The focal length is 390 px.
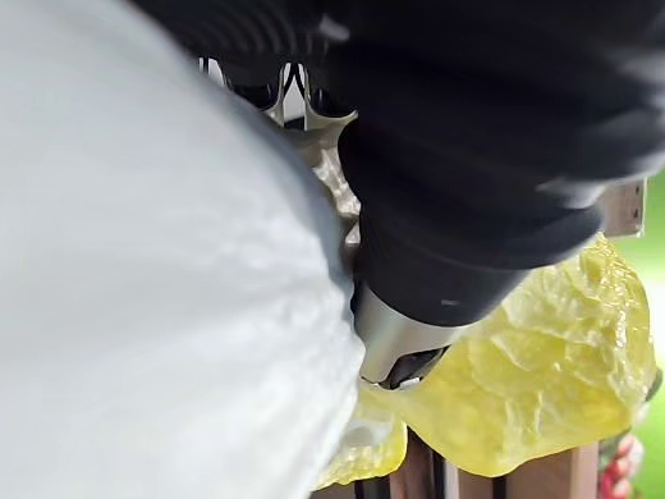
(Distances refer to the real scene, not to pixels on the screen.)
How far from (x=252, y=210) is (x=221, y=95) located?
0.023m

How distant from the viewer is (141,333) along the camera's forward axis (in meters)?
0.071

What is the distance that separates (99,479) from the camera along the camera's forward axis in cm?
6.5

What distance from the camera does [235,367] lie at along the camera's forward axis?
8.1 cm

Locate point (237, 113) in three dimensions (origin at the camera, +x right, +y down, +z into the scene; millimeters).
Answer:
(-19, -27, 78)

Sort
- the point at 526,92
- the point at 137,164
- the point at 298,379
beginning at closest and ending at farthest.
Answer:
1. the point at 526,92
2. the point at 137,164
3. the point at 298,379

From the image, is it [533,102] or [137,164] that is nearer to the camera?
[533,102]

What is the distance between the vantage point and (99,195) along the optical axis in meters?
0.066

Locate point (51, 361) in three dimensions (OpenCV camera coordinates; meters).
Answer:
(-0.044, 0.018, 0.062)

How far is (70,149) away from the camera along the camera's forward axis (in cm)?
6.3

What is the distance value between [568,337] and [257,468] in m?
0.084

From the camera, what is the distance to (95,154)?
0.214 feet

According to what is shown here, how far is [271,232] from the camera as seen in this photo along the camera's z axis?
8.4 cm

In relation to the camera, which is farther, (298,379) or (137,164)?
(298,379)

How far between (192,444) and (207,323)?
0.023 m

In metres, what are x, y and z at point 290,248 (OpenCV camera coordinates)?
(-0.009, 0.000, 0.087)

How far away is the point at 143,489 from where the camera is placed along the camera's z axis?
71 mm

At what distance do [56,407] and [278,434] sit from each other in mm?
45

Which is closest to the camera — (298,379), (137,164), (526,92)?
(526,92)

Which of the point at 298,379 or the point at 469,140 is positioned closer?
the point at 469,140

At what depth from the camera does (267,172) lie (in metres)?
0.083
